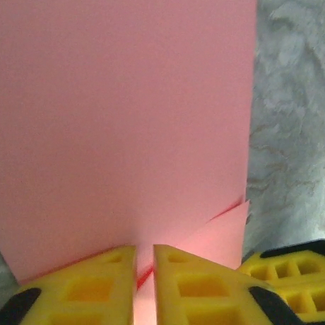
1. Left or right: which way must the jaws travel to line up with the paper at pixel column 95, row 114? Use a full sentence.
The side of the gripper that the paper at pixel column 95, row 114 is on is the left.
